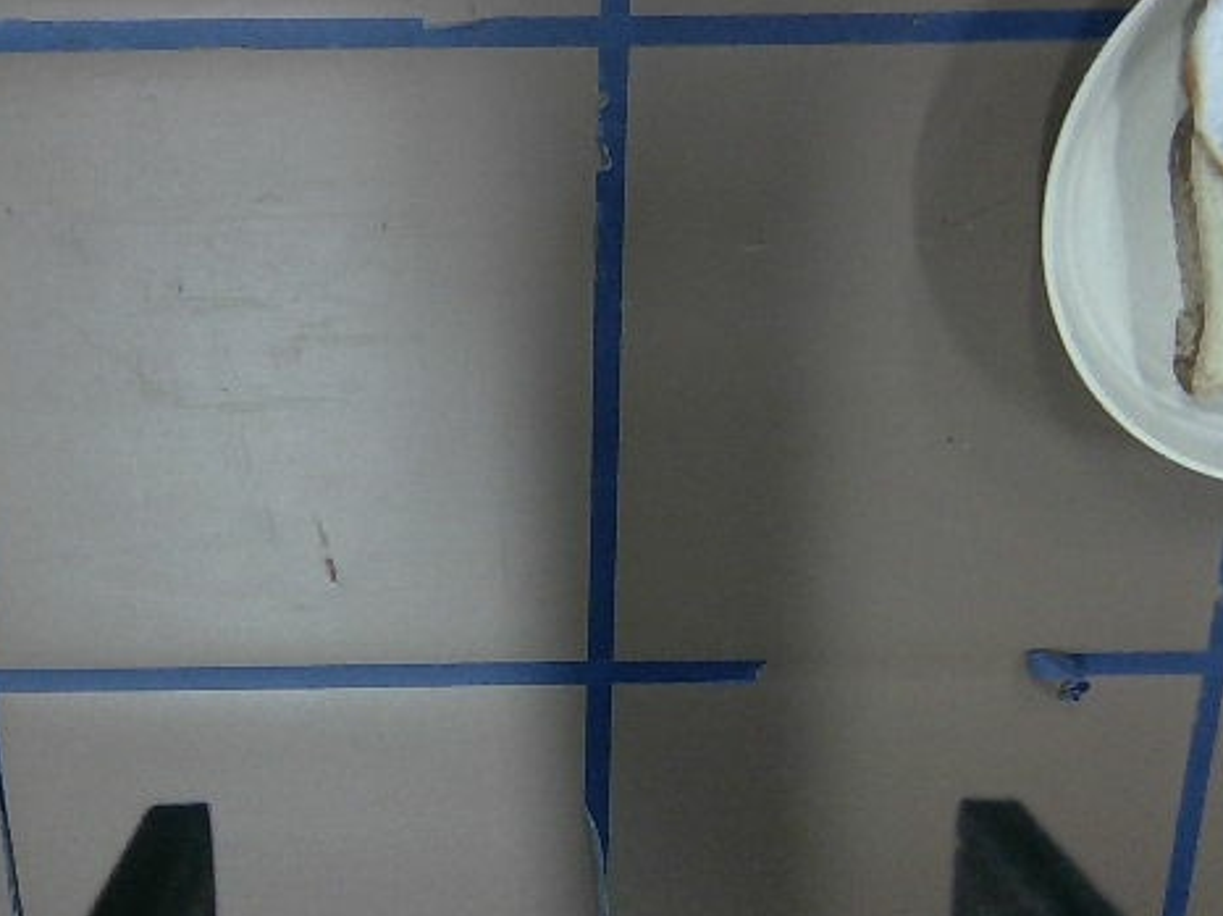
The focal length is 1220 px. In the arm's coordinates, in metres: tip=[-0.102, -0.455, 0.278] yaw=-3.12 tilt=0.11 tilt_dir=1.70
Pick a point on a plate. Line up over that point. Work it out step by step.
Plate: at (1114, 287)
Going straight down, the gripper lands at: (508, 379)
Error right in the image ≈ 0.210 m
Error up in the image ≈ 0.029 m
Image right, in the arm's axes = (cos(yaw), sin(yaw)) = (cos(-3.12), sin(-3.12)) = (-1.000, -0.022)
Image up, in the arm's axes = (-sin(yaw), cos(yaw)) = (0.022, -1.000)
Move = error right · image right + error up · image up = 0.210 · (-1.000, -0.022) + 0.029 · (0.022, -1.000) = (-0.209, -0.034) m
Target = tip + move = (-0.102, -0.455) + (-0.209, -0.034) = (-0.311, -0.489) m
Distance to move = √((-0.209)² + (-0.034)²) = 0.212 m
Lined up to begin with (within 0.02 m)? 0.212 ≥ 0.02, so no
